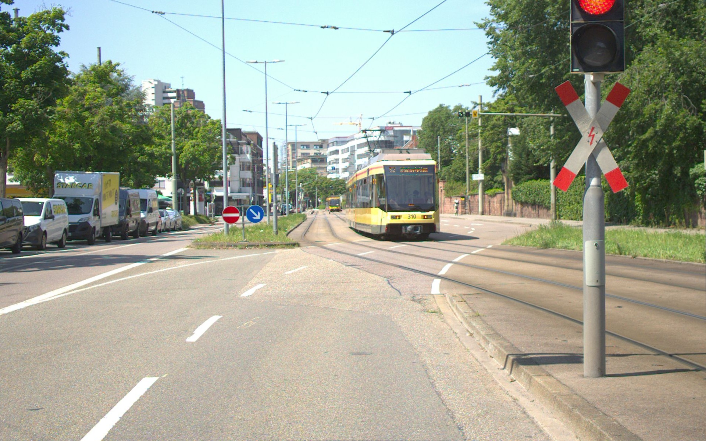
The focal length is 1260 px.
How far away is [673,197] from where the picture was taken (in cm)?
5217

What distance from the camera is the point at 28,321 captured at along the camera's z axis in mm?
16087

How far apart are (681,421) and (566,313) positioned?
25.1ft

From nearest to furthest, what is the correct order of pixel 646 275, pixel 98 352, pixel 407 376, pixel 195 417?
pixel 195 417 → pixel 407 376 → pixel 98 352 → pixel 646 275

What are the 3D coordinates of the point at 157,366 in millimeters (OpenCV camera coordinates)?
(-1759, 1360, 11450)

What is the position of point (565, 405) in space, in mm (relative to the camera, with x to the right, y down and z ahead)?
(1465, 1282, 8584)

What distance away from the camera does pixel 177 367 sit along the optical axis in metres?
11.4

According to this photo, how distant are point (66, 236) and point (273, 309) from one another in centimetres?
3181

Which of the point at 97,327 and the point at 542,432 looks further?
the point at 97,327

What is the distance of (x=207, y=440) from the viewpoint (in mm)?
7978

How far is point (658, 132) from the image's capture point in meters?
47.8

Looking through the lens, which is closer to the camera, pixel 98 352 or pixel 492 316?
pixel 98 352

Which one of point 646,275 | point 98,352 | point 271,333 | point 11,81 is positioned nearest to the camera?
point 98,352

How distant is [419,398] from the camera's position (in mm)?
9545

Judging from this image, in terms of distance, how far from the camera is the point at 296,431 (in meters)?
8.27

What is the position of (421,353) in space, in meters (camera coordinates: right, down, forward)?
(0.69, 1.34, 12.35)

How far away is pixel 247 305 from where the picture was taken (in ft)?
58.9

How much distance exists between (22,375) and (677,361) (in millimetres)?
5665

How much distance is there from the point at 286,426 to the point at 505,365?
3480 mm

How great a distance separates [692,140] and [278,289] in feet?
97.5

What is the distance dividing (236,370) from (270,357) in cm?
91

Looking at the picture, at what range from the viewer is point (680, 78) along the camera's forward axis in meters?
47.1

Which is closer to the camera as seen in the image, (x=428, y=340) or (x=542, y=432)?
(x=542, y=432)
